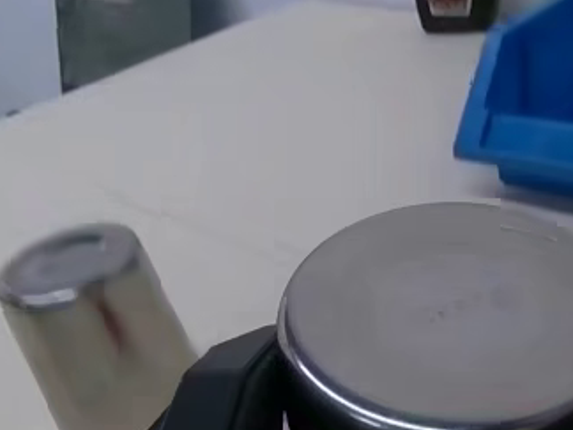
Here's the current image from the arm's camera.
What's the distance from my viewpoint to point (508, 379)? approximately 3.0 in
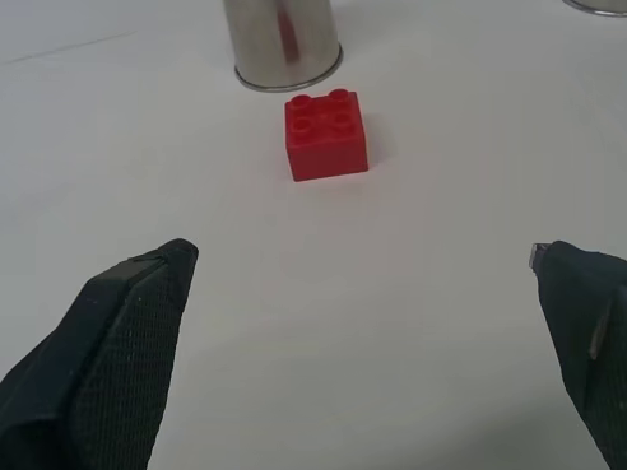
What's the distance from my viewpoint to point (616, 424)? approximately 2.9 in
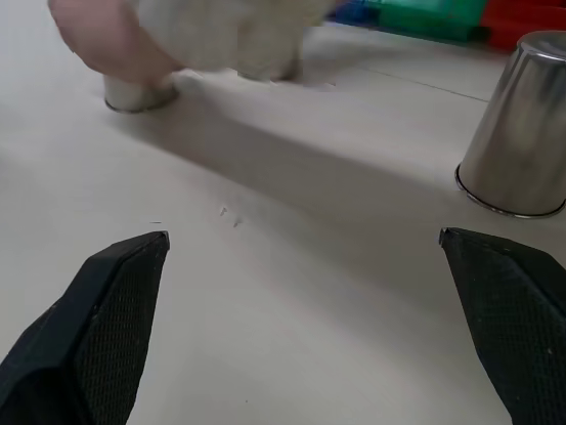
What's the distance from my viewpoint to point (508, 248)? approximately 3.2 in
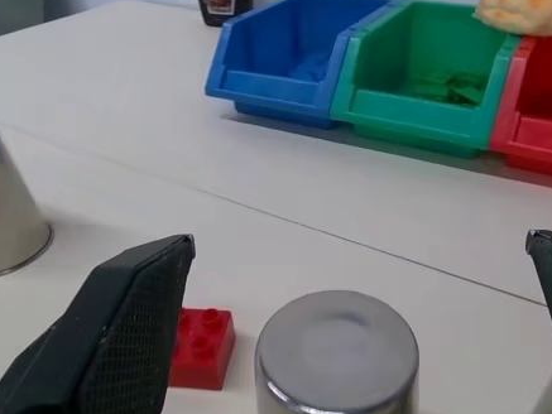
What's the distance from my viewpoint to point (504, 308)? approximately 10.6 in
